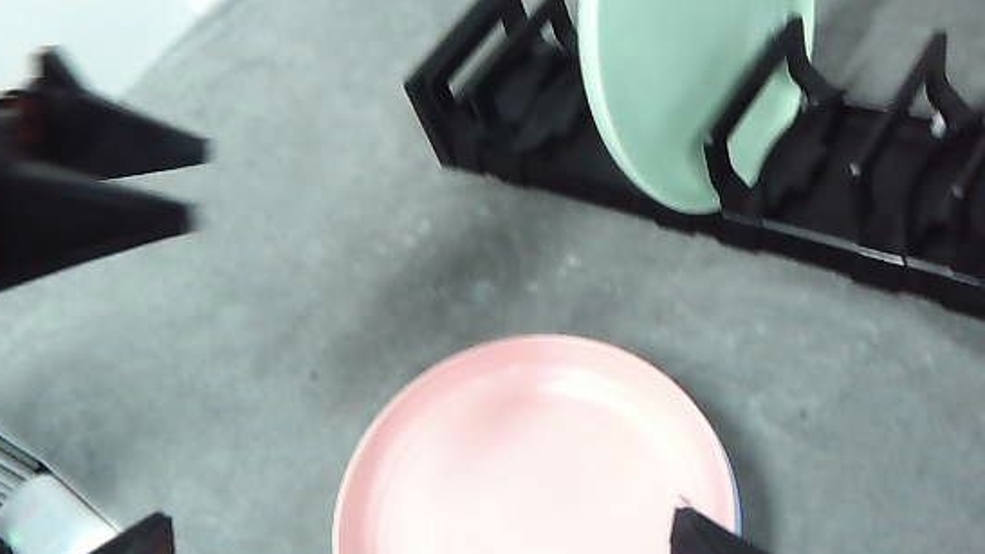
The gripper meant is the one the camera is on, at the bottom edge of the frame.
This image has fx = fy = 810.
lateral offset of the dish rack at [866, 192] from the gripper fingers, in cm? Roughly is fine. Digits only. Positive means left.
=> -22
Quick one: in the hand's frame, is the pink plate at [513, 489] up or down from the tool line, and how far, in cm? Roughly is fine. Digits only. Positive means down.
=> 16
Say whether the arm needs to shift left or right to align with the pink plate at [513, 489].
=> right
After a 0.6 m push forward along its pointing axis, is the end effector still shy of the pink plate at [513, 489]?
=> No.
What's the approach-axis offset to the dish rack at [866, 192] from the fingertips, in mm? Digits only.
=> 303
